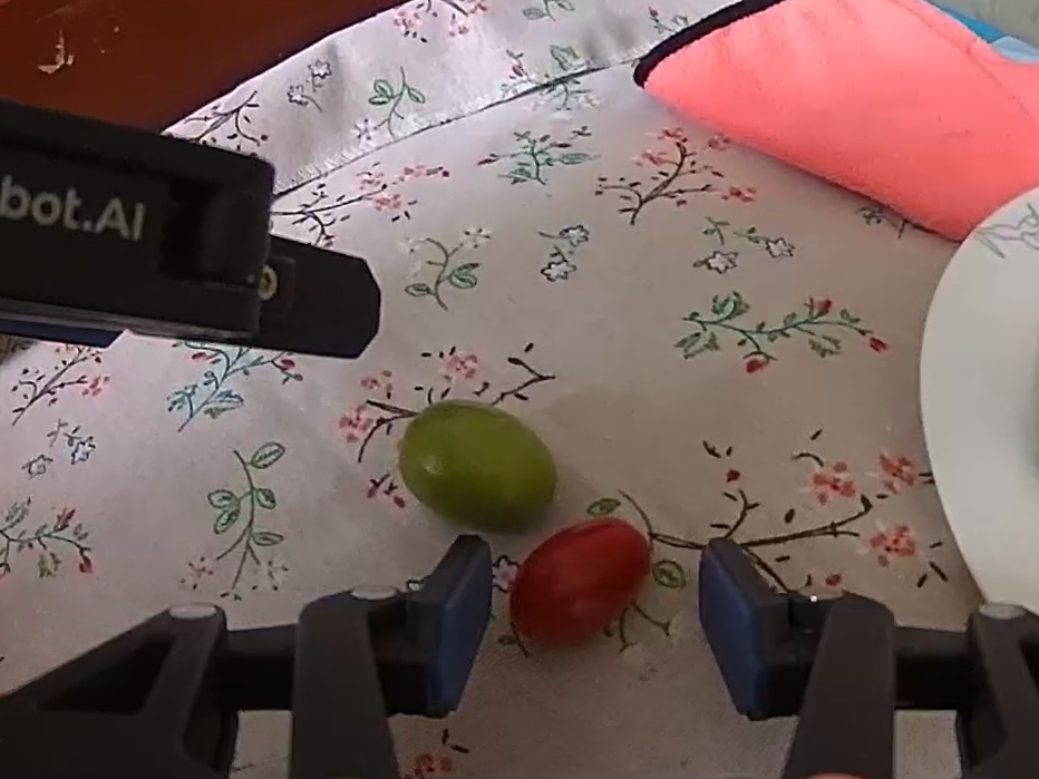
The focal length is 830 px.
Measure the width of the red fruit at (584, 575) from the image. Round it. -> around 2 centimeters
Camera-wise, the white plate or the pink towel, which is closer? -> the white plate
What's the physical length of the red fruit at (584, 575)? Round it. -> around 3 centimeters
